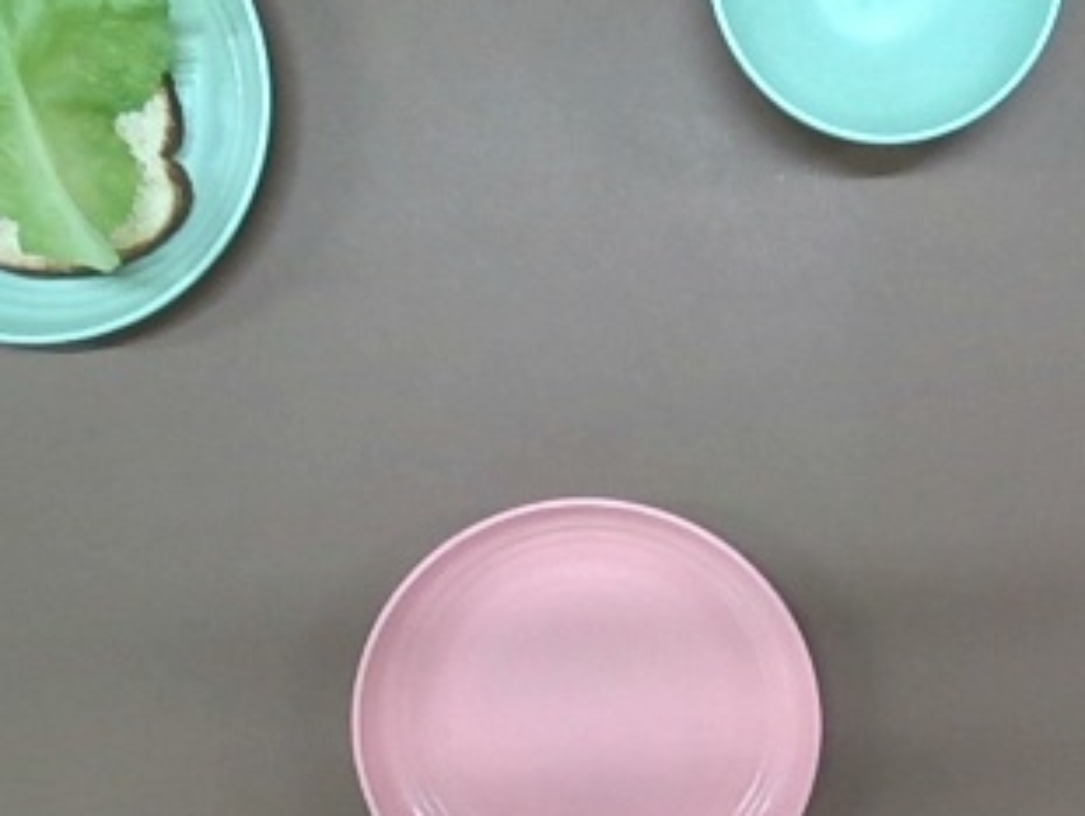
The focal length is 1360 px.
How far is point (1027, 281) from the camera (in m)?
0.572
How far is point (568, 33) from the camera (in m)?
0.549
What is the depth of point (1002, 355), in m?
0.577
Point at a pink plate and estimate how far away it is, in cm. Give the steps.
Location: (582, 688)
Edges: (355, 724), (820, 724)
Size in pixels = 820 − 355 = 465 px
Physical size ≈ 19.7 cm
Depth = focal length × physical size ÷ size in pixels = 1360 × 19.7 ÷ 465 = 57.6 cm
